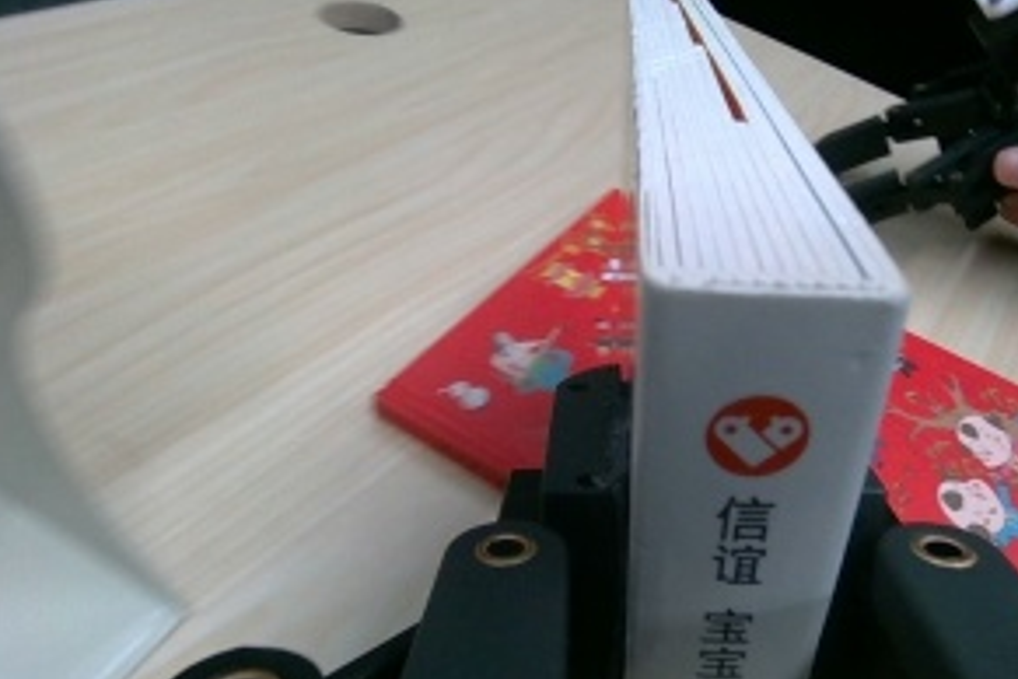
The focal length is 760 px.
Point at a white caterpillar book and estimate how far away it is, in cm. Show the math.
Pixel: (774, 285)
Endpoints: (634, 377), (886, 380)
Span in the image = √((886 - 634)² + (380 - 377)²) = 252 px
True span ≈ 1.8 cm
Distance from the camera = focal length · true span / span in the image = 760 · 1.8 / 252 = 5.4 cm
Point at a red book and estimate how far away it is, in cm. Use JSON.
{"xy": [991, 460], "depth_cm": 29.6}
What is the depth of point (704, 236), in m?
0.057
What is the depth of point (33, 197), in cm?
29.8
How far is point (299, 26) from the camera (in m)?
0.442
